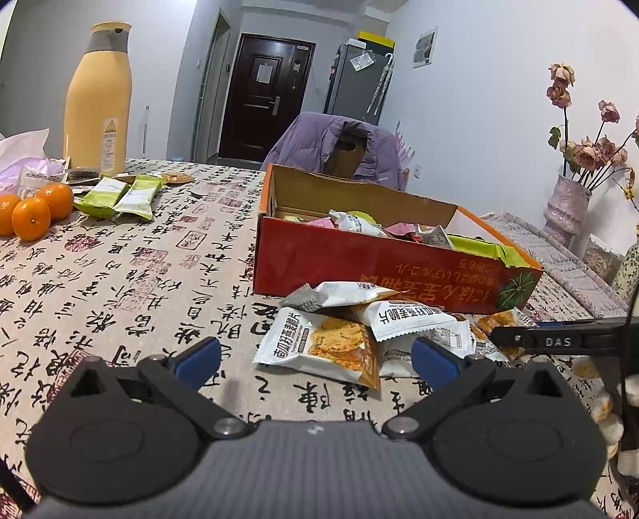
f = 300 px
Operator: Which is more close to camera, the tall yellow flask @ column 98, row 96 or the orange cardboard box @ column 294, row 254?
Robot: orange cardboard box
Operator: Find the distance between the tall yellow flask @ column 98, row 96 and the orange cardboard box @ column 294, row 254. In cm, please.
Robot: 47
Operator: Give me the longest visible dimension of the small snack sachet @ column 302, row 341. In cm, please.
Robot: 8
Operator: What's the camera's distance to the purple jacket @ column 304, row 146? In cm, please.
Robot: 117
